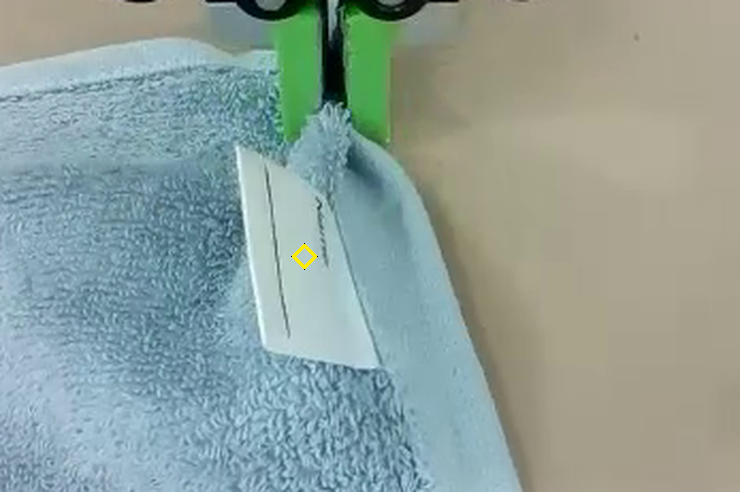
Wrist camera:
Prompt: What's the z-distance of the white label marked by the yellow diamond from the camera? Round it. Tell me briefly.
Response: Around 13 cm.

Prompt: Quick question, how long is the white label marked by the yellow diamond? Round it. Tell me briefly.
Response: I'd say 4 cm.

